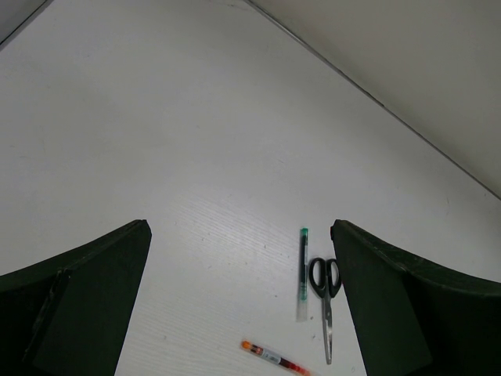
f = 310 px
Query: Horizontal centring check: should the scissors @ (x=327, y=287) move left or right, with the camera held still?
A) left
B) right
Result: A)
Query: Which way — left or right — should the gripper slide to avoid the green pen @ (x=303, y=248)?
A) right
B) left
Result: B)
